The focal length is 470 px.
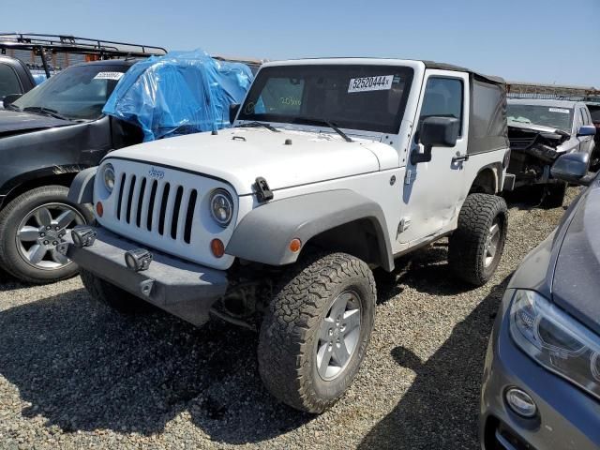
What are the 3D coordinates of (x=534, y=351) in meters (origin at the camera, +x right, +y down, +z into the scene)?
(0.87, 0.47, 1.74)

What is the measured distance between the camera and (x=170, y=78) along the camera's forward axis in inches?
201

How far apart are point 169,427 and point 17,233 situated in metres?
2.39

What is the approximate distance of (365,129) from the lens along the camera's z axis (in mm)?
3355

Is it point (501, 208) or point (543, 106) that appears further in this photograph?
point (543, 106)

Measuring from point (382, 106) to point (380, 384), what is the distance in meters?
1.90

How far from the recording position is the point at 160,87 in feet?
16.3

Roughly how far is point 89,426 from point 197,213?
126 cm

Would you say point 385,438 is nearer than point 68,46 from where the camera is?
Yes

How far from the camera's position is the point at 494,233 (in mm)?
4469

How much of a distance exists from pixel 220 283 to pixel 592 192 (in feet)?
7.18

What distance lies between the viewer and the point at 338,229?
2.87 m

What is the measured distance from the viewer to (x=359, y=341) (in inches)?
112

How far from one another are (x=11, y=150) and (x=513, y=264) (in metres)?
4.86

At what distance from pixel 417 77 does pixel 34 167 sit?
315cm

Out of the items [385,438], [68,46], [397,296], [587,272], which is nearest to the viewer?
[587,272]

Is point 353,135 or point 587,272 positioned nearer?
point 587,272

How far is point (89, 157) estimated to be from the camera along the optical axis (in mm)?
4359

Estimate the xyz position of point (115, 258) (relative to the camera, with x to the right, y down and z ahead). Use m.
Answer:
(-1.00, 0.18, 2.55)

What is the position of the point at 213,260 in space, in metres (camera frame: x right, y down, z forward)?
(-0.45, 0.18, 2.42)

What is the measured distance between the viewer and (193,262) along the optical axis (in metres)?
2.50

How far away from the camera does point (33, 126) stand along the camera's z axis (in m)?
4.04

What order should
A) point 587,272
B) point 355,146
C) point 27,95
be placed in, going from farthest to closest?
point 27,95 → point 355,146 → point 587,272
